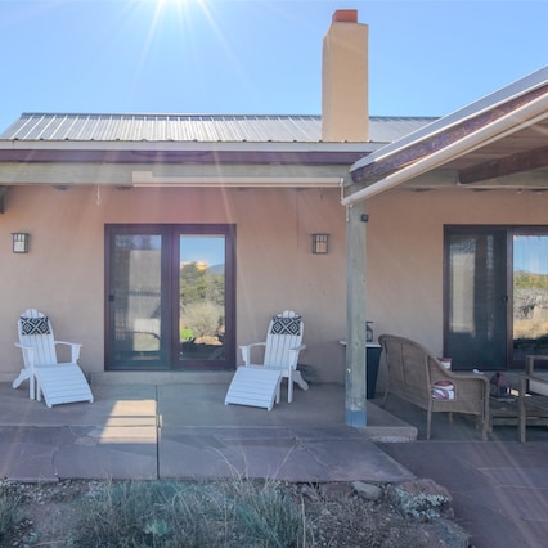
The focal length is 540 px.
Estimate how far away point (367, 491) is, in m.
3.66
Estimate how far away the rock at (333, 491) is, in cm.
370.5
